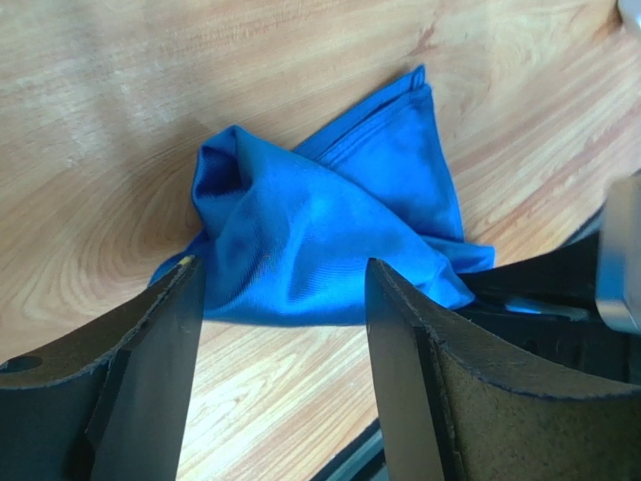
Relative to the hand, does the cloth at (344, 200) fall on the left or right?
right
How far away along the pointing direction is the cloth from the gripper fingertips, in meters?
0.050
